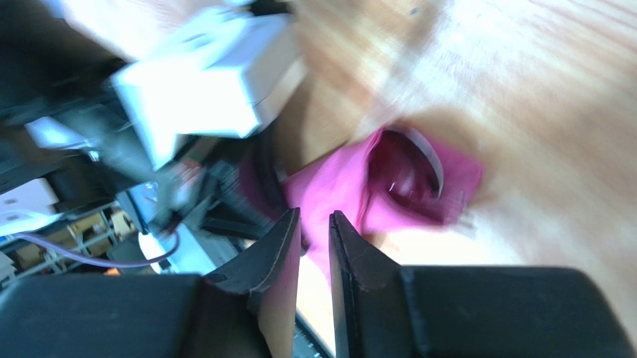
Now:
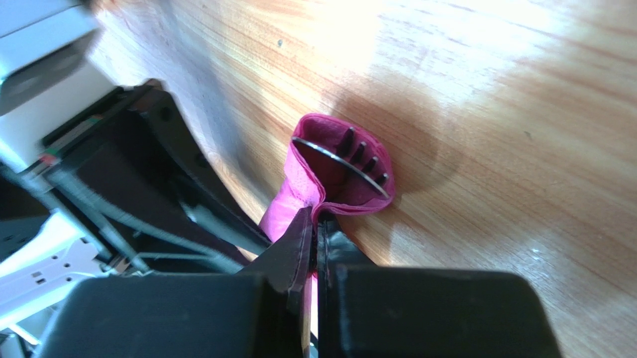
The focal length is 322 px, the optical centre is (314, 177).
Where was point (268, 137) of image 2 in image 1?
[336, 99]
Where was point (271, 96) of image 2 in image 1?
[366, 59]
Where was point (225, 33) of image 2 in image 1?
out of view
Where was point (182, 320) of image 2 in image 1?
on the gripper
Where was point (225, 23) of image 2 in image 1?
out of view
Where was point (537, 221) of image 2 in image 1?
[630, 207]
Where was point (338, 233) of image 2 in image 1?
on the gripper
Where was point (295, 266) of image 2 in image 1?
on the gripper
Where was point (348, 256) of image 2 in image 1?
on the gripper
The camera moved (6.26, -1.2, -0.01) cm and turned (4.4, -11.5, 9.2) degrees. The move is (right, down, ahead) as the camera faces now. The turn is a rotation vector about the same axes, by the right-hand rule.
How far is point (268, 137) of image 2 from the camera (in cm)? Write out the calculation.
In image 1: (336, 99)
Lens distortion: small
With the camera's turn undone = (336, 99) rotated by (-4.4, 11.5, -9.2) degrees = (390, 115)
Shift in x = 390 − 268 = 122 px
Pixels from centre = 390 − 314 = 76 px
Depth = (focal length × move right − pixels from centre × move ahead) / shift = (322 × 6.26 − 76 × (-0.01)) / 122 = (2015.72 − (-0.76)) / 122 = 2016.48 / 122 = 16.5 cm
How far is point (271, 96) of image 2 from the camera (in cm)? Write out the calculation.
In image 1: (366, 59)
Lens distortion: small
With the camera's turn undone = (366, 59) rotated by (-4.4, 11.5, -9.2) degrees = (414, 69)
Shift in x = 414 − 271 = 143 px
Pixels from centre = 414 − 314 = 100 px
Depth = (focal length × move right − pixels from centre × move ahead) / shift = (322 × 6.26 − 100 × (-0.01)) / 143 = (2015.72 − (-1)) / 143 = 2016.72 / 143 = 14.1 cm
